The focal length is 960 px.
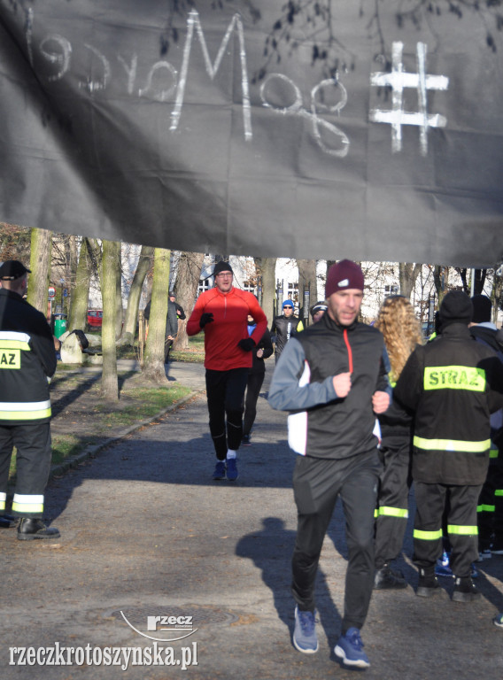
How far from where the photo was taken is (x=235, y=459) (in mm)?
10414

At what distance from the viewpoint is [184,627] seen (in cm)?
534

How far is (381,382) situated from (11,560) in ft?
10.5

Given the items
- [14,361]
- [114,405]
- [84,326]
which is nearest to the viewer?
[14,361]

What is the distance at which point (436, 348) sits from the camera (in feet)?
19.7

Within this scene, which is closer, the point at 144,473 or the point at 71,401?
the point at 144,473

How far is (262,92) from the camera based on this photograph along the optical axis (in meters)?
4.09

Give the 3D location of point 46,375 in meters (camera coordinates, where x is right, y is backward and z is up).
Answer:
(-1.63, -7.65, -0.29)

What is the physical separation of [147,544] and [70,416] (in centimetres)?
871

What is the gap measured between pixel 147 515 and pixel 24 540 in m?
1.35

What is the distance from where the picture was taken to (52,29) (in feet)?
13.4

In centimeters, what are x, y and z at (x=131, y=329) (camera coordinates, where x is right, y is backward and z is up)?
(-555, -4450, 47)

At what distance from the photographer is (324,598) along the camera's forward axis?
6031mm

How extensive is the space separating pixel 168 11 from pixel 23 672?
3.16 metres

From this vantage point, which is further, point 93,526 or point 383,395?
point 93,526

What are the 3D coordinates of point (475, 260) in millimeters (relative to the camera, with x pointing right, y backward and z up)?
(943, -4059, 334)

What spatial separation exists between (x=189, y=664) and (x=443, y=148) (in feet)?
9.08

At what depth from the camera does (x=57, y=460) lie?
35.9ft

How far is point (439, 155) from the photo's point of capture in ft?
13.3

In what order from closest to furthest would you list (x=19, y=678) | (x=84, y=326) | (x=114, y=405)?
(x=19, y=678) < (x=114, y=405) < (x=84, y=326)

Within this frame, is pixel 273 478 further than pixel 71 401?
No

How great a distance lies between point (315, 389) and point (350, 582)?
0.99 metres

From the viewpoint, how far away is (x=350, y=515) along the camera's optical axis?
194 inches
